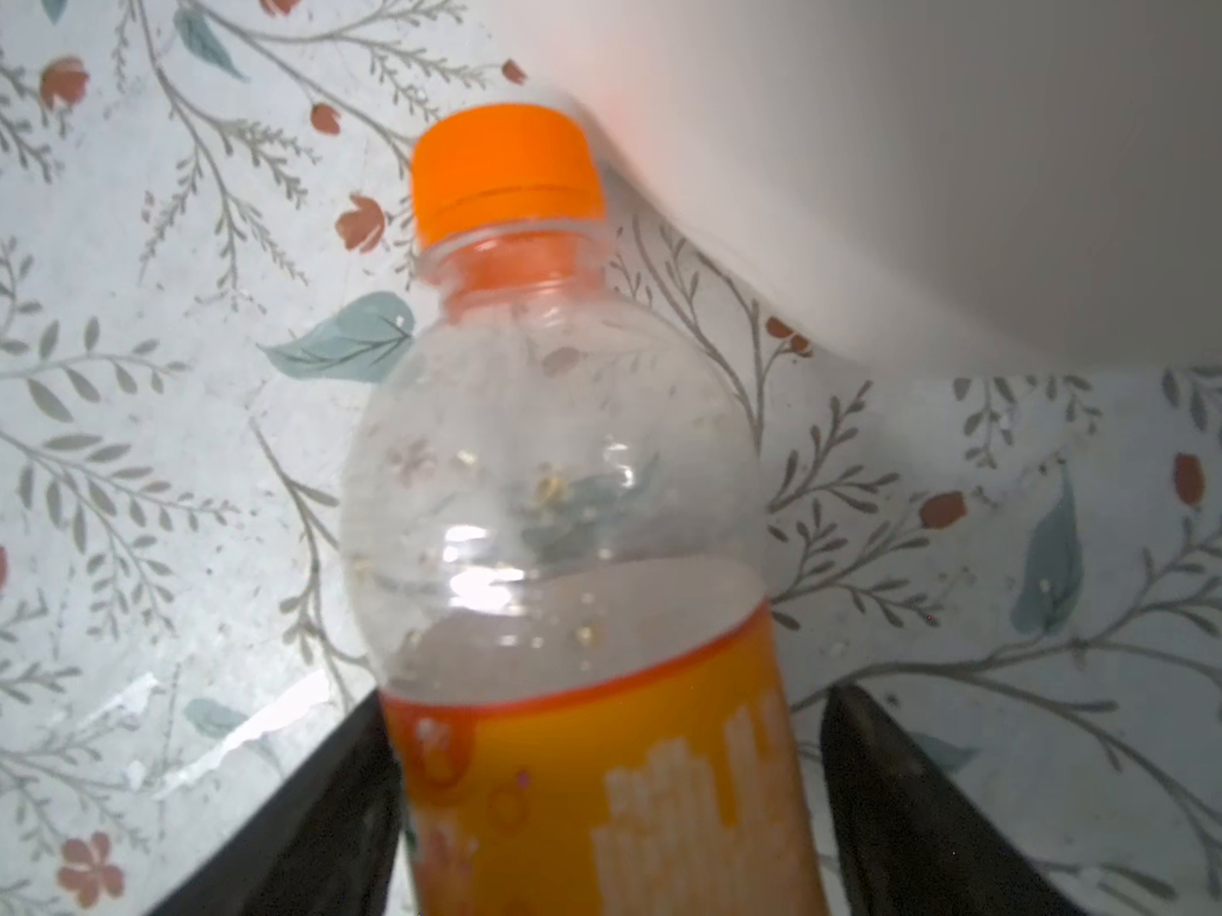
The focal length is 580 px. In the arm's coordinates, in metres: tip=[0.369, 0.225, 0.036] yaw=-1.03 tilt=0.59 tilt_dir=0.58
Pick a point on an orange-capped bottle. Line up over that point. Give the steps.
Orange-capped bottle: at (618, 813)
Where the gripper would land: (614, 717)
Offset right in the image ≈ 0.001 m
Offset up in the image ≈ 0.004 m
Image right, in the arm's axes = (cos(yaw), sin(yaw)) = (cos(-1.03), sin(-1.03)) = (0.515, -0.857)
Image up, in the arm's axes = (-sin(yaw), cos(yaw)) = (0.857, 0.515)
Move = offset right × image right + offset up × image up = 0.001 × (0.515, -0.857) + 0.004 × (0.857, 0.515) = (0.004, 0.001) m
Target = tip + move = (0.369, 0.225) + (0.004, 0.001) = (0.373, 0.226) m
Length of the move = √(0.004² + 0.001²) = 0.004 m
Lined up before the move (within 0.02 m)? 0.004 < 0.02, so yes
